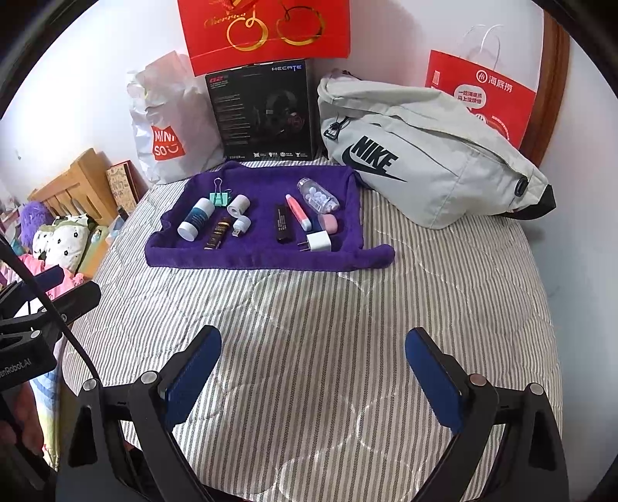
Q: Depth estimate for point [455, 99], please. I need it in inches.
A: approximately 9.7 inches
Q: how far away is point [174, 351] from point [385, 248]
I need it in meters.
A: approximately 0.313 meters
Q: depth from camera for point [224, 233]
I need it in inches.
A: approximately 14.6 inches
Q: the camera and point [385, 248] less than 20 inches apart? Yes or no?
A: yes
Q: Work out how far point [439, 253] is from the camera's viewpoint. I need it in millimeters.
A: approximately 333 millimeters
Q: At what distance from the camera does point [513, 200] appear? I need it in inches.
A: approximately 10.5 inches
